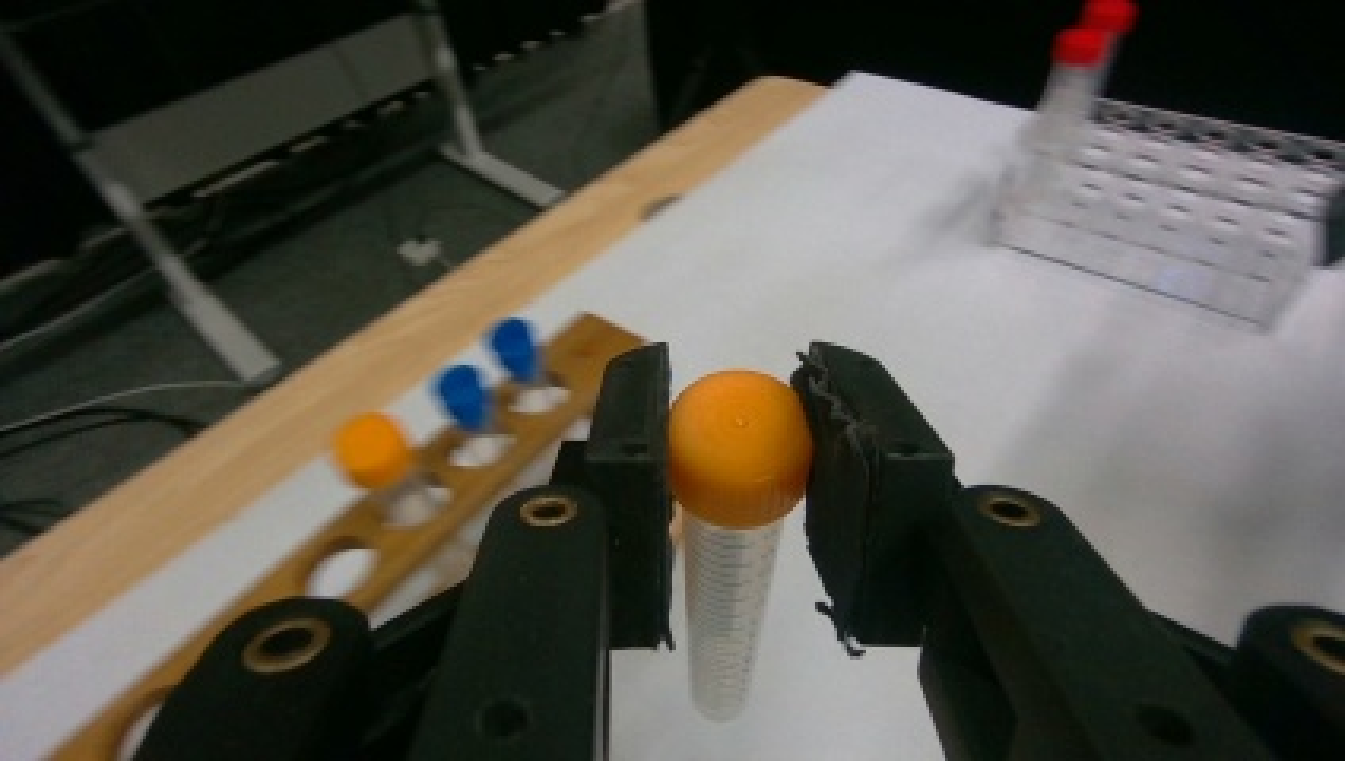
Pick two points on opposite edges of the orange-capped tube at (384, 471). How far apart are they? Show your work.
Real span ≈ 1.7 cm
Edges: (365, 489), (411, 449)
Span in pixels = √((411 − 365)² + (489 − 449)²) = 61 px
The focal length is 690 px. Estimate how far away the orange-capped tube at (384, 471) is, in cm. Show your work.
Depth = focal length × real span / span in pixels = 690 × 1.7 / 61 = 19.2 cm
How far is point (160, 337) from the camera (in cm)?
145.0
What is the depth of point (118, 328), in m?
1.49
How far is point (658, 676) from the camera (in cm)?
26.7
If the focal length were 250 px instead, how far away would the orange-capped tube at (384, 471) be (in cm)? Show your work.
Depth = focal length × real span / span in pixels = 250 × 1.7 / 61 = 7.0 cm
